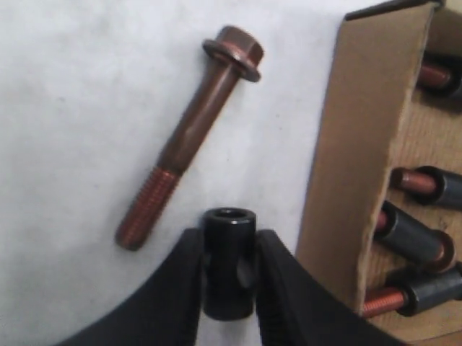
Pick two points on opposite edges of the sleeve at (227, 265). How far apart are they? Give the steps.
True span ≈ 3.5 cm
Opposite edges: (227, 207), (227, 321)
Span in pixels = 321 - 207 = 114 px
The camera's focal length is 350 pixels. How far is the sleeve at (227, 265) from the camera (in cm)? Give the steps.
Distance from the camera = focal length · true span / span in pixels = 350 · 3.5 / 114 = 10.7 cm
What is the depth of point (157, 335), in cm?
6.2
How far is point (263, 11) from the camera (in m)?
0.120
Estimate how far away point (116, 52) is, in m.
0.102
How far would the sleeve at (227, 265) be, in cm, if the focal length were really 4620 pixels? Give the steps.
Distance from the camera = focal length · true span / span in pixels = 4620 · 3.5 / 114 = 141.8 cm
